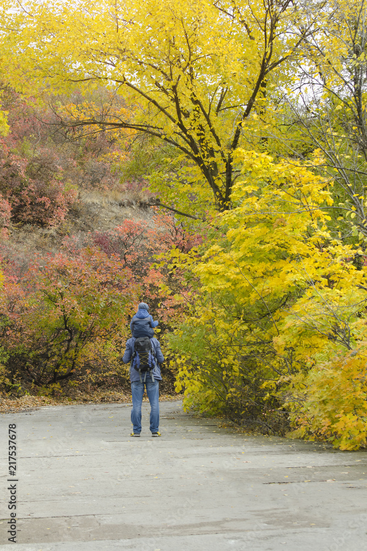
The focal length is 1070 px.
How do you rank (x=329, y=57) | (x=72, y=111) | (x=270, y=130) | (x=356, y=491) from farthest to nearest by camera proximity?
(x=72, y=111)
(x=270, y=130)
(x=329, y=57)
(x=356, y=491)

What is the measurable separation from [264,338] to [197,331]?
1.86 m

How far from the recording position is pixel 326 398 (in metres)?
13.1

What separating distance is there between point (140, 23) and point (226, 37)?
7.03 ft

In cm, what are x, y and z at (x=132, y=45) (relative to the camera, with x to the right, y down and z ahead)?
(-105, -478, 2222)

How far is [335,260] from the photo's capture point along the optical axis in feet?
45.0

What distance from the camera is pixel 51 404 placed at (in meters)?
30.1

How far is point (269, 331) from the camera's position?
17141 mm

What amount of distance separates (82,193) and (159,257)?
4403 centimetres

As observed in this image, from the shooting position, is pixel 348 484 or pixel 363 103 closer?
pixel 348 484

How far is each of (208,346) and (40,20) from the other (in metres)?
8.72

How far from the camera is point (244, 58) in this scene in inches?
991

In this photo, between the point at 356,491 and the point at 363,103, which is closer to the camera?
the point at 356,491

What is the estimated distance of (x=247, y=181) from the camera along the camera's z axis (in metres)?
17.6

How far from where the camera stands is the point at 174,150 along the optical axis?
32.9 meters

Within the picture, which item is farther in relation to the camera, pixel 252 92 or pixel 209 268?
pixel 252 92

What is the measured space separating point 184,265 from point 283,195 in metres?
5.81

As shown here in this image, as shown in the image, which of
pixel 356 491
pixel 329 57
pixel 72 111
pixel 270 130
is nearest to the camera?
pixel 356 491

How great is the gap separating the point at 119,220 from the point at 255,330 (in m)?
50.2

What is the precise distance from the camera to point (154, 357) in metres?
16.9

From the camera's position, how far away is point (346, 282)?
15.2 meters

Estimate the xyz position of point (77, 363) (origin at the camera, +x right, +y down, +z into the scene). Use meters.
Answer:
(-3.40, 2.83, 34.37)

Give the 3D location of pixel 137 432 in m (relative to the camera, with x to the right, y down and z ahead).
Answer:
(-0.71, 2.41, 16.37)
